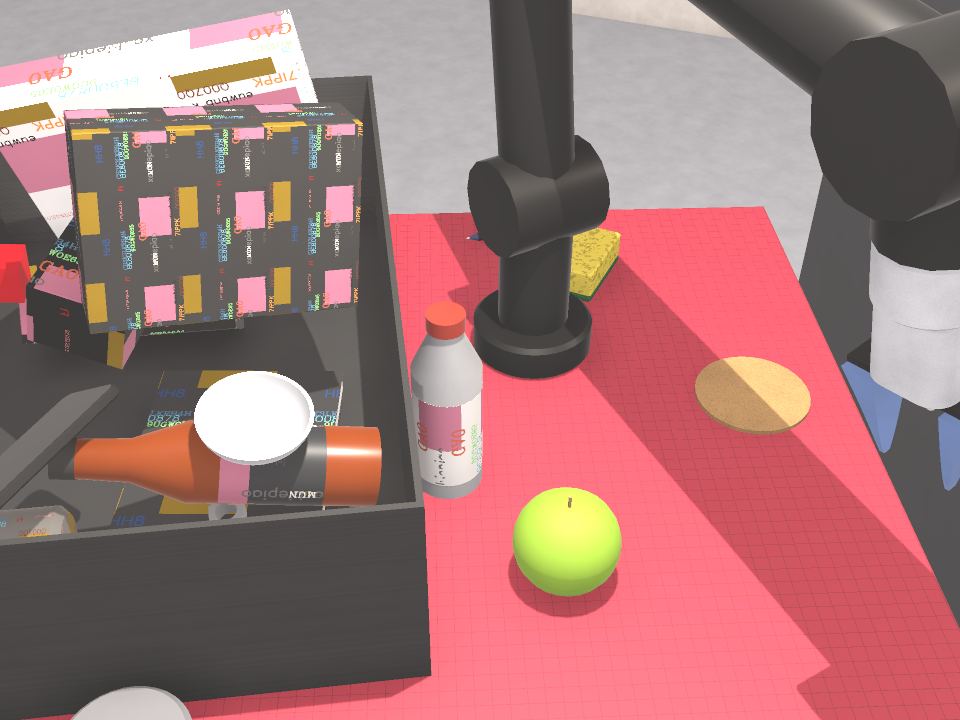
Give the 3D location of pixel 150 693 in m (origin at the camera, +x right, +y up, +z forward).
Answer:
(-0.213, -0.216, 0.717)

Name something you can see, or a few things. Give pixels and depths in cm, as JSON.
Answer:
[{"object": "bottle", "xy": [219, 480], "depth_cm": 78.3}, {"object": "coaster", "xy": [752, 395], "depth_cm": 99.4}]

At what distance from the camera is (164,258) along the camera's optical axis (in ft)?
2.64

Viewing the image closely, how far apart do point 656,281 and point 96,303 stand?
571 millimetres

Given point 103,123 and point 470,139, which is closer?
point 103,123

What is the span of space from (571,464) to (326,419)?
0.692 ft

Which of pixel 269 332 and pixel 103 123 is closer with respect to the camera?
pixel 103 123

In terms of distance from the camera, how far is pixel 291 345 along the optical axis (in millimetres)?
1049

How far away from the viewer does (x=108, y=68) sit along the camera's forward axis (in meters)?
0.90

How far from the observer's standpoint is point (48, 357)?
3.392 ft

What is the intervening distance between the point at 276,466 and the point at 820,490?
0.44 m

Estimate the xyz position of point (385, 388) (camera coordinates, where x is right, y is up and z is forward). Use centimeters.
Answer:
(-8.6, -2.6, 100.1)

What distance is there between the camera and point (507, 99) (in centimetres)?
88.4

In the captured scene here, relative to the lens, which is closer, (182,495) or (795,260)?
(182,495)

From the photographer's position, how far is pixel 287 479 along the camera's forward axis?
0.79 m

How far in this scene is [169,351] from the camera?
1.04m

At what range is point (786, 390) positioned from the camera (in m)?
1.00

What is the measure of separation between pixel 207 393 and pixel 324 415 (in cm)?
17.2
